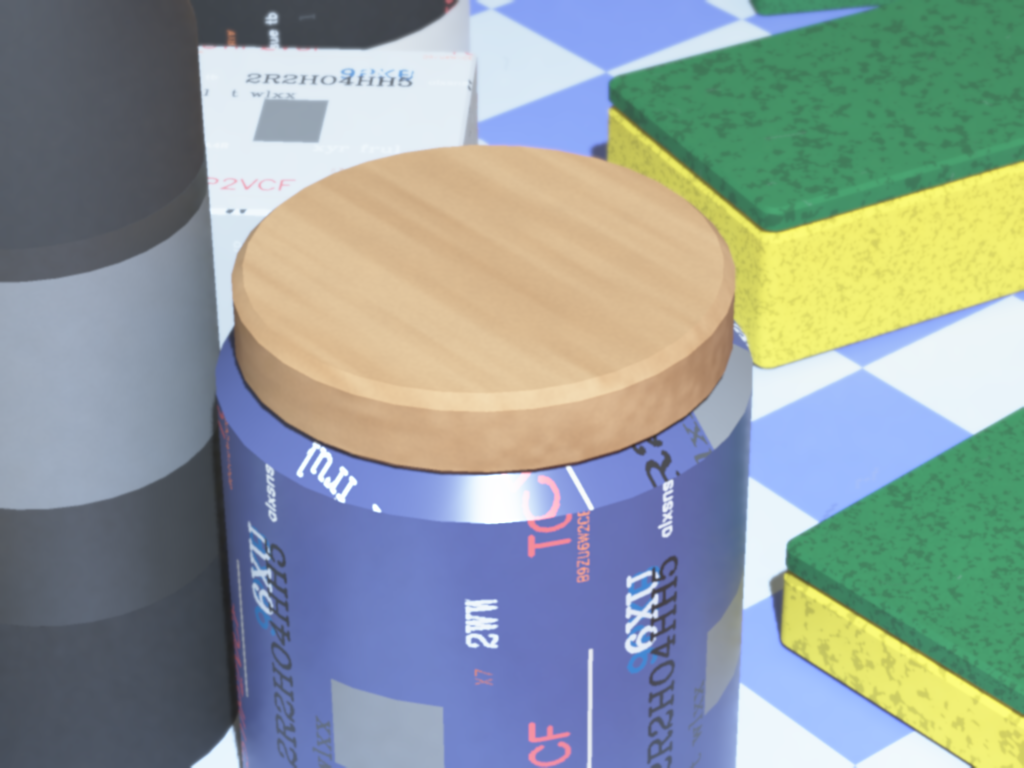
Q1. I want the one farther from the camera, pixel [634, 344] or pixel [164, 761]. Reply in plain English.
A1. Checking pixel [634, 344] against pixel [164, 761], the farther from the camera turns out to be pixel [164, 761].

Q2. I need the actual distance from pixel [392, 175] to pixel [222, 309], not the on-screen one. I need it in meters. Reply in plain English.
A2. Straight-line distance, pixel [392, 175] to pixel [222, 309]: 0.083 metres.

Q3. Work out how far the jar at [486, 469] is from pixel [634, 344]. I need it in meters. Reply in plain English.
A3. The actual distance between the jar at [486, 469] and pixel [634, 344] is close to 0.030 metres.

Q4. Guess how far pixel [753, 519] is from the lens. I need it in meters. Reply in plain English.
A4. The picture puts pixel [753, 519] at a depth of 0.616 metres.

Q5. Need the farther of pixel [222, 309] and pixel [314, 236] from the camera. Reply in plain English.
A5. Seen from the camera, of pixel [222, 309] and pixel [314, 236] the further one is pixel [222, 309].

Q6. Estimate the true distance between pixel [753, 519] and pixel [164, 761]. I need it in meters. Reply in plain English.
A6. The vector from pixel [753, 519] to pixel [164, 761] has a length of 0.137 metres.

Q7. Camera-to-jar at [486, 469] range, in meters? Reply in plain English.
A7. The camera is separated from the jar at [486, 469] by 0.464 metres.

